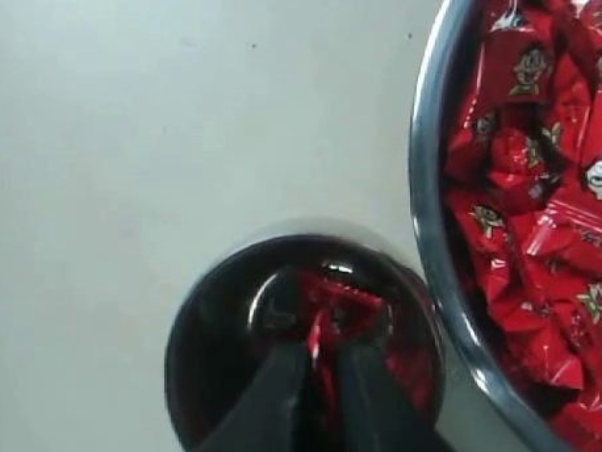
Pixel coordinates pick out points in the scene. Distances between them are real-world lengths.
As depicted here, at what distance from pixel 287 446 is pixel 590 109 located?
6.19 inches

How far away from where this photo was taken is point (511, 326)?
20.3 cm

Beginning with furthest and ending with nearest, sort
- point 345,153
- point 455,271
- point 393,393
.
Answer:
point 345,153 → point 455,271 → point 393,393

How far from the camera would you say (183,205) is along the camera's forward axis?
23.9 cm

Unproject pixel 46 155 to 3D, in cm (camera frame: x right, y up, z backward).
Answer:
(-9.4, 2.6, -24.5)

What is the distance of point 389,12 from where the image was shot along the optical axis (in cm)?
23.2

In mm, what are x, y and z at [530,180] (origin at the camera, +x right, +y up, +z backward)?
(73, 15, -205)

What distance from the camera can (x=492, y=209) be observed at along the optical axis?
21.0 cm

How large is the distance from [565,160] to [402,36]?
0.242 ft

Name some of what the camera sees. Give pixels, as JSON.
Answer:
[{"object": "candy", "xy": [331, 300]}]

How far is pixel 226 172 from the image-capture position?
0.238 m

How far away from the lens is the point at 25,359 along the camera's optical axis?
0.800 feet

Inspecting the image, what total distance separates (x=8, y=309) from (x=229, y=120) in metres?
0.107

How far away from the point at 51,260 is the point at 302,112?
0.107 metres

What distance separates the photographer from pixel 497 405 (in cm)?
18.8

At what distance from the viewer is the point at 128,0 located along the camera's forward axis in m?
0.242

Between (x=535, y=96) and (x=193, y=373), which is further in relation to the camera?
(x=535, y=96)

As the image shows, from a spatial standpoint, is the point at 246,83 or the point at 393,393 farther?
the point at 246,83
